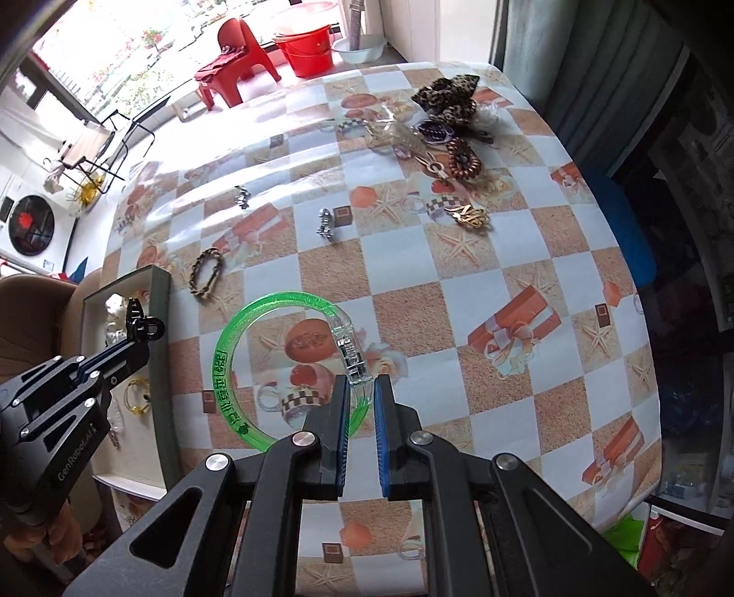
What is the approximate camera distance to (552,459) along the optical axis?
0.201 m

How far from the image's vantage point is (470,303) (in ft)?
0.823

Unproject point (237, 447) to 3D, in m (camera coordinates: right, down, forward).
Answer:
(-0.126, 0.137, 0.249)

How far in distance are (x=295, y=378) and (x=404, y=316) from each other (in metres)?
0.117

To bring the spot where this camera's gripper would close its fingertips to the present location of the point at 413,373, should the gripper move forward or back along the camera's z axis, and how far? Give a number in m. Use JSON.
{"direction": "forward", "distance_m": 0.115}

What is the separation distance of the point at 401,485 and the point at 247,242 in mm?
304

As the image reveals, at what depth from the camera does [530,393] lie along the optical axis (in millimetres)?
222

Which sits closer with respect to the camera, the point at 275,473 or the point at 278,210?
the point at 275,473

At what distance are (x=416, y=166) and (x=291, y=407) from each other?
295mm

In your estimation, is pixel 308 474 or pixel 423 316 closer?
pixel 308 474

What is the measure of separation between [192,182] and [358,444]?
0.426m

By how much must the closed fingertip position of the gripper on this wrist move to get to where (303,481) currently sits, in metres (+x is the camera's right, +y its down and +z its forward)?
(-0.016, 0.007, -0.065)

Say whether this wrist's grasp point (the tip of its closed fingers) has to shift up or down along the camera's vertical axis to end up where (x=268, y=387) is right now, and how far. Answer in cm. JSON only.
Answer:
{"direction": "down", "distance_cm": 3.5}

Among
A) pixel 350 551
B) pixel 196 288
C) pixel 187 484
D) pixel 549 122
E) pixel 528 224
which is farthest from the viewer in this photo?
pixel 549 122

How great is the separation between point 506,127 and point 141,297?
0.562 metres

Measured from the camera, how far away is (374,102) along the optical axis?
0.328 m

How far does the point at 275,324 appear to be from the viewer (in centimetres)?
27.3

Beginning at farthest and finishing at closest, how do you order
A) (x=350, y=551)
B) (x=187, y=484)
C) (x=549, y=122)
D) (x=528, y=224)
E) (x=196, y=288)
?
(x=549, y=122), (x=196, y=288), (x=528, y=224), (x=350, y=551), (x=187, y=484)

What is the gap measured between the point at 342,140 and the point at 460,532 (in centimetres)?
39.2

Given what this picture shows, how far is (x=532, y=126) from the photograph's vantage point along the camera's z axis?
0.961 feet

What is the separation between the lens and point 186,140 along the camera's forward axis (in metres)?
0.377

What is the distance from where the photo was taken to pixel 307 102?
0.345m

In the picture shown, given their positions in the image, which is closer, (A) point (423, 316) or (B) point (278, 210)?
(A) point (423, 316)

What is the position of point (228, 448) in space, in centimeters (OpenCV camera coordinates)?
(-13.8, 14.2, 24.9)

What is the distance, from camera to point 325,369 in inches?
10.08

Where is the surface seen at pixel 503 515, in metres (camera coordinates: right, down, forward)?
(0.033, 0.047, 0.047)

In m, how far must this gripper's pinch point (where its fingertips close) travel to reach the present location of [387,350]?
0.125
